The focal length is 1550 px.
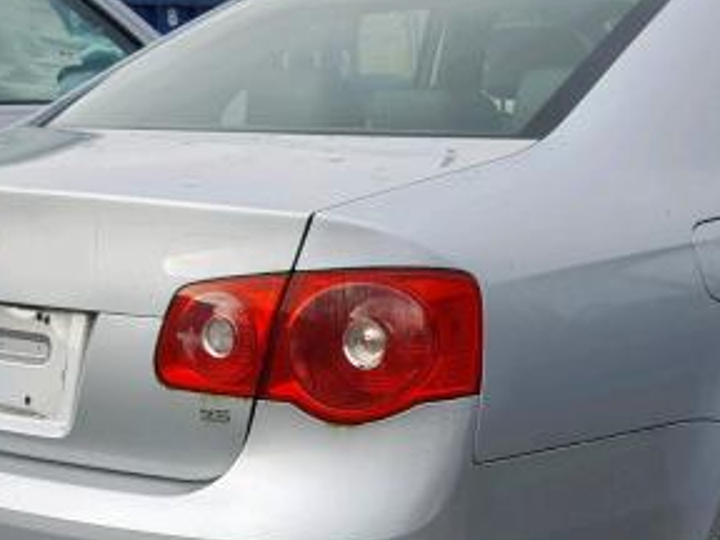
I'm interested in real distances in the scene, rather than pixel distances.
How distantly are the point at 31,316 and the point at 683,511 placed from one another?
3.57ft

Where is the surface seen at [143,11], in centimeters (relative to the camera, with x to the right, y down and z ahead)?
(-249, -299, 1837)

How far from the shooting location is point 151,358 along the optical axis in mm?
2323

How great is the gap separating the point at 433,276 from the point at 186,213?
1.28ft

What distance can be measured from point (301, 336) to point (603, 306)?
491mm

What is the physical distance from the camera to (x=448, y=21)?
3.20 meters

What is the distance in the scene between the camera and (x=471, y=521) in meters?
2.20

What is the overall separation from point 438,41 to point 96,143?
71 centimetres

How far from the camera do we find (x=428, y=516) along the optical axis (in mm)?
2171

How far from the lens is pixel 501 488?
224 centimetres

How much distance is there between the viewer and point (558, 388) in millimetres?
2306

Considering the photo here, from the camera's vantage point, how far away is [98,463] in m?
2.39

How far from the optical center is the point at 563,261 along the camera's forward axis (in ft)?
7.75

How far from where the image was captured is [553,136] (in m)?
2.57

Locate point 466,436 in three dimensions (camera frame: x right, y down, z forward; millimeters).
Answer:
(151, 237, 2197)

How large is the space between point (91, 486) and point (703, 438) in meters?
0.98

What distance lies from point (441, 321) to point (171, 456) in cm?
46

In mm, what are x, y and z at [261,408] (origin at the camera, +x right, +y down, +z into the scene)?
(-141, 200, 2242)
